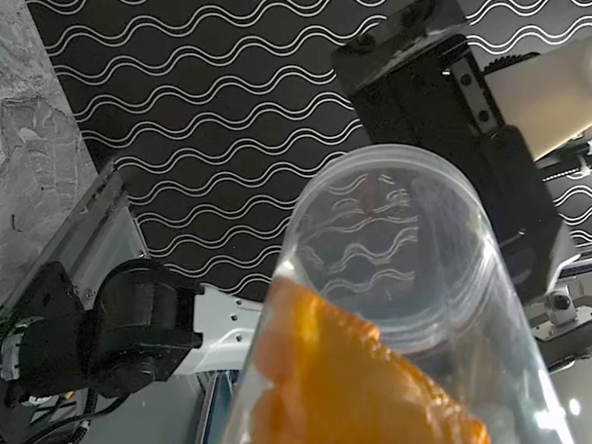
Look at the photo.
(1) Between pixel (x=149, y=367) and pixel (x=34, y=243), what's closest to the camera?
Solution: pixel (x=149, y=367)
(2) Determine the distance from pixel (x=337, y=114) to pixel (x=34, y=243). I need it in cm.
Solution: 37.1
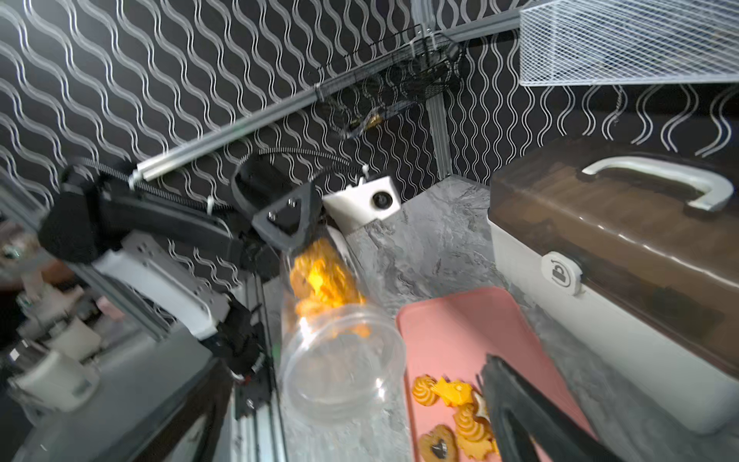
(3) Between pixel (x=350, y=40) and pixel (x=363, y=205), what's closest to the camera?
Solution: pixel (x=363, y=205)
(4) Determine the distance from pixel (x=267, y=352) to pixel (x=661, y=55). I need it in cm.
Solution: 74.2
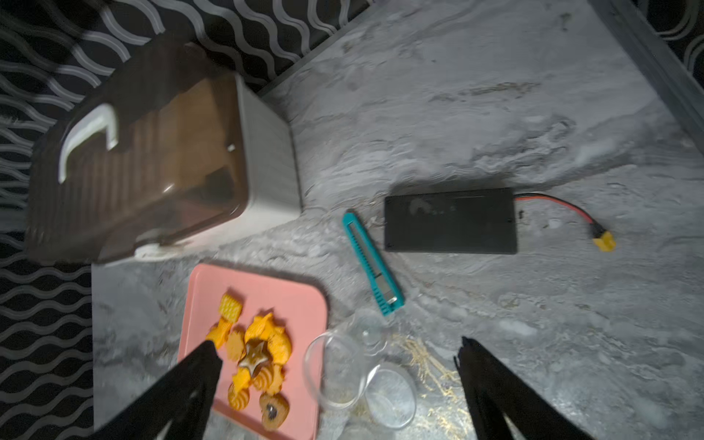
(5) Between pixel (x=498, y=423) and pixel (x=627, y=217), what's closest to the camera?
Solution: pixel (x=498, y=423)
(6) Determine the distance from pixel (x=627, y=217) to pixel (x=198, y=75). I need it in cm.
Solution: 47.0
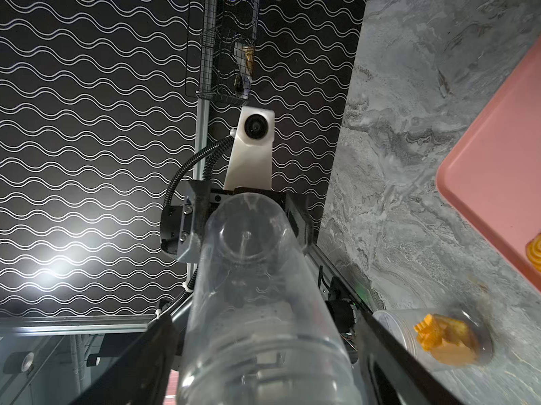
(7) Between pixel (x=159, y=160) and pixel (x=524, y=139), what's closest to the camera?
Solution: pixel (x=524, y=139)
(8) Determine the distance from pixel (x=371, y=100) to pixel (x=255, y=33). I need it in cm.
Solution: 32.6
